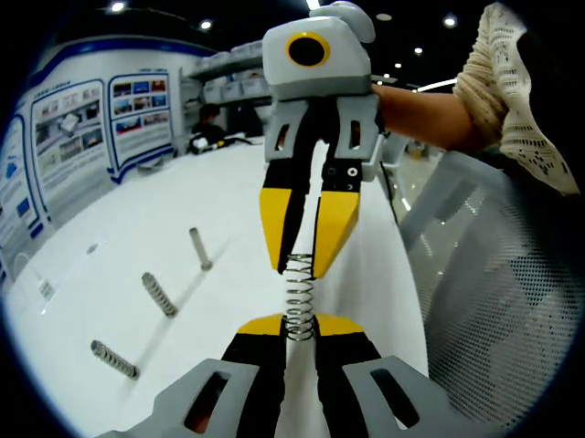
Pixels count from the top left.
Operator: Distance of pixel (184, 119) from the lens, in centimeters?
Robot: roughly 218.2 cm
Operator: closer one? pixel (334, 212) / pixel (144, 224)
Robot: pixel (334, 212)
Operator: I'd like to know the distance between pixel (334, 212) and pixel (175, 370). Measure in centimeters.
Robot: roughly 18.7 cm
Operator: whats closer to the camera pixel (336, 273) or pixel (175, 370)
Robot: pixel (175, 370)
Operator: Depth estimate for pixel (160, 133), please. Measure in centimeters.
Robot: roughly 184.7 cm
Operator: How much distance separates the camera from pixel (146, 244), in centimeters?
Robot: roughly 27.3 cm
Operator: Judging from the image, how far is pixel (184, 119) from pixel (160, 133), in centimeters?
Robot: roughly 51.0 cm
